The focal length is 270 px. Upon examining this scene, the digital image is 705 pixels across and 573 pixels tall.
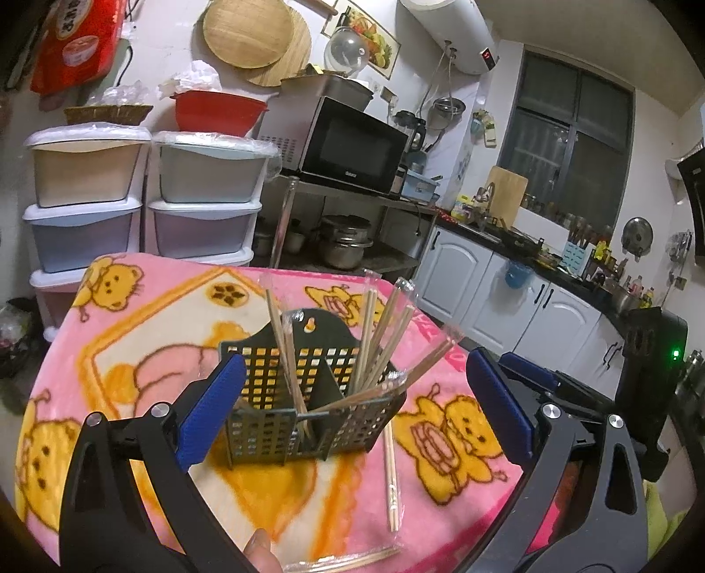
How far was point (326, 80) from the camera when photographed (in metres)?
0.70

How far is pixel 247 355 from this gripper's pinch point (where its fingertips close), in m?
0.16

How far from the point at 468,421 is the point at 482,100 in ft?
7.67

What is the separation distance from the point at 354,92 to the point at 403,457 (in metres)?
0.99

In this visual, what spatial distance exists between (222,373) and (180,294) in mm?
461

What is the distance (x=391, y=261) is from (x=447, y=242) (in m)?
0.43

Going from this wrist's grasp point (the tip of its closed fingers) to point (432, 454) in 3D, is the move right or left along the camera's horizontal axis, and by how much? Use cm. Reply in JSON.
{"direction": "right", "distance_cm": 11.1}

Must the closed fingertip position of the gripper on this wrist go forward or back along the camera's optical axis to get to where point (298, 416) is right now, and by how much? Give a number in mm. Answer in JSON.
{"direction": "forward", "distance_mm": 81}

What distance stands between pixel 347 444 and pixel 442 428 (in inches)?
6.69

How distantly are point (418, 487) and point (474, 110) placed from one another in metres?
2.29

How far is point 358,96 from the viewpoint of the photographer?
78.4 centimetres

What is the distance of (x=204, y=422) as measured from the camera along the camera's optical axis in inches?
2.81

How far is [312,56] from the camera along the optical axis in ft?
2.95

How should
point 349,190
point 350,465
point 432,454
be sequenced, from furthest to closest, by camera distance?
point 349,190, point 432,454, point 350,465

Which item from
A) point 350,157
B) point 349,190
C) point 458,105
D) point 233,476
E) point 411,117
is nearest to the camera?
point 233,476

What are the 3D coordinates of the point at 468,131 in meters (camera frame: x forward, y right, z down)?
(1.743, 0.908, -1.165)

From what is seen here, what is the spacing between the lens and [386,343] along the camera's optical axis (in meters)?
0.29

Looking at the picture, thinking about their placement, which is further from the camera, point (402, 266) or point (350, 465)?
point (402, 266)

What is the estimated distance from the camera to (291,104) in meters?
0.79

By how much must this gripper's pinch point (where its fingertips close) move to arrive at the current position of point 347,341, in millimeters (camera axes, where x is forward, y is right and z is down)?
(160, -5, 31)

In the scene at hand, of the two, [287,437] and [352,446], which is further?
[352,446]

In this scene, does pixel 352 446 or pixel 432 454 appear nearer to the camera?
pixel 352 446

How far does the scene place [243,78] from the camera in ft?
2.44

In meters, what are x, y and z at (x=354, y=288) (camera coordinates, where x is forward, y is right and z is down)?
(0.728, 0.008, 0.021)

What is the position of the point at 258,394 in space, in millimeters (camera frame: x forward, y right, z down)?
(276, -106, 128)

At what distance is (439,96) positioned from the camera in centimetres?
167.2

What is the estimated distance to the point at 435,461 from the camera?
0.974 ft
